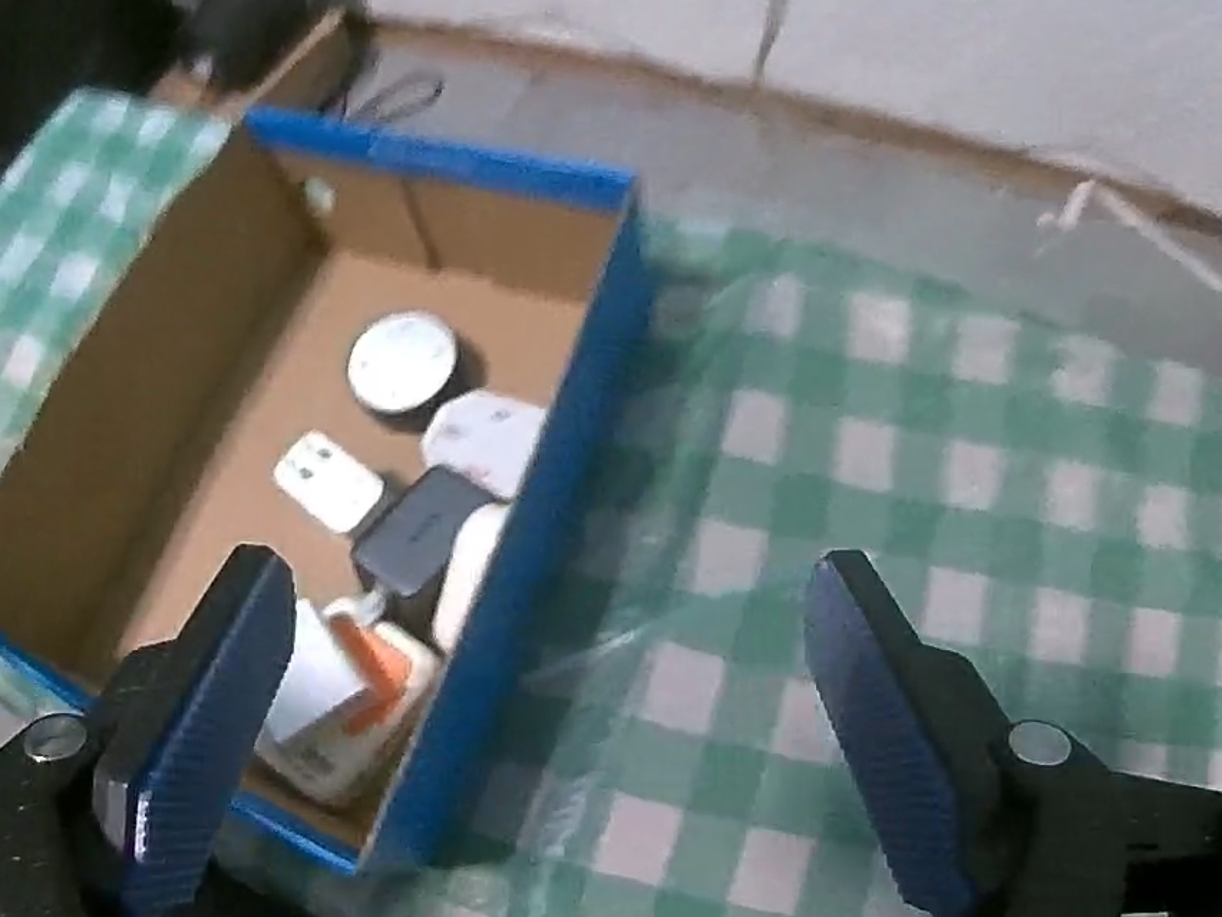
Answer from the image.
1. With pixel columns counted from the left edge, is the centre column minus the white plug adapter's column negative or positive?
Positive.
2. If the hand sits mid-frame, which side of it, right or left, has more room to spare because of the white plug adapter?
Right.
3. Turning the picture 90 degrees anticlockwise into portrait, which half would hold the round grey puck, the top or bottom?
Bottom.
